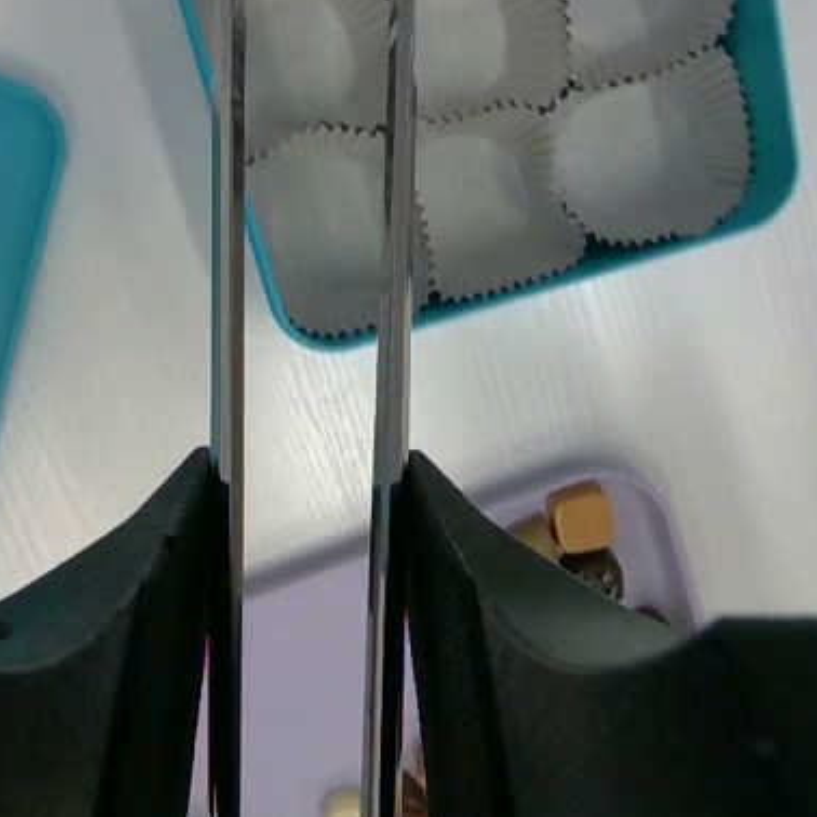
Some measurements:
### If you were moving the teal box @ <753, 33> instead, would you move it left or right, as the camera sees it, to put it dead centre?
left

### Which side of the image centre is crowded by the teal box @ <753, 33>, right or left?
right

